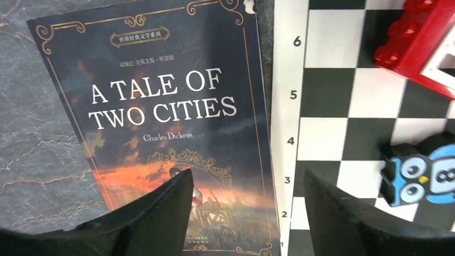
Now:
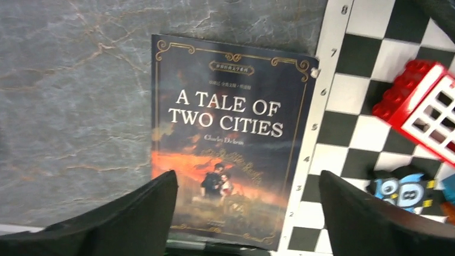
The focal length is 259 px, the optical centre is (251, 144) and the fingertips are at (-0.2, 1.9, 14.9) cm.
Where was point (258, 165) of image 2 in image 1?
[221, 159]
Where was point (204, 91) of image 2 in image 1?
[119, 79]
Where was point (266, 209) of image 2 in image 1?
[251, 213]
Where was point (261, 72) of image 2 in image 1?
[179, 30]
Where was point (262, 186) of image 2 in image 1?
[236, 185]
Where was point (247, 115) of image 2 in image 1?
[184, 96]
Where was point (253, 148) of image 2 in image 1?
[207, 138]
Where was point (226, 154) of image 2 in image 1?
[177, 153]
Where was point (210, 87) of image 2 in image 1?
[124, 71]
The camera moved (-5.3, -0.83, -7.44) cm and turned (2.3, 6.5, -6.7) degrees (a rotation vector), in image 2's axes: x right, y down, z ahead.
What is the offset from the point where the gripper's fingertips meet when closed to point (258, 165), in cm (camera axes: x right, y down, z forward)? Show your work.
In image 1: (221, 159)
Lens distortion: small
With the camera's turn undone = (221, 159) rotated by (-2.3, -6.5, 6.7) degrees = (188, 164)
Disparity in x = 188 - 258 = -70 px
Pixels from centre = 188 - 251 = -63 px
Depth = (focal length * move right - pixels from centre * move ahead) / disparity = (259 * (-5.3) - (-63) * (-7.44)) / (-70) = (-1372.7 - 468.72) / (-70) = -1841.42 / (-70) = 26.3 cm
Right of the camera = (x - centre x) * depth / focal length = (258 - 251) * 26.3 / 259 = 0.7 cm
Down from the camera = (y - centre y) * depth / focal length = (165 - 144) * 26.3 / 259 = 2.1 cm
Offset = (right, down, depth) - fingertips = (0.7, 2.1, 26.3) - (-0.2, 1.9, 14.9) = (0.9, 0.2, 11.4) cm
Between the fingers? no
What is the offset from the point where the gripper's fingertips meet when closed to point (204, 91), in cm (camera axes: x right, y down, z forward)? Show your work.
In image 1: (119, 79)
Lens distortion: small
With the camera's turn undone = (119, 79) rotated by (-2.3, -6.5, 6.7) degrees = (90, 69)
Disparity in x = 90 - 204 = -114 px
Pixels from centre = 90 - 251 = -161 px
Depth = (focal length * move right - pixels from centre * move ahead) / disparity = (259 * (-5.3) - (-161) * (-7.44)) / (-114) = (-1372.7 - 1197.84) / (-114) = -2570.54 / (-114) = 22.5 cm
Right of the camera = (x - centre x) * depth / focal length = (204 - 251) * 22.5 / 259 = -4.1 cm
Down from the camera = (y - centre y) * depth / focal length = (91 - 144) * 22.5 / 259 = -4.6 cm
Offset = (right, down, depth) - fingertips = (-4.1, -4.6, 22.5) - (-0.2, 1.9, 14.9) = (-3.9, -6.5, 7.6) cm
Between the fingers? no
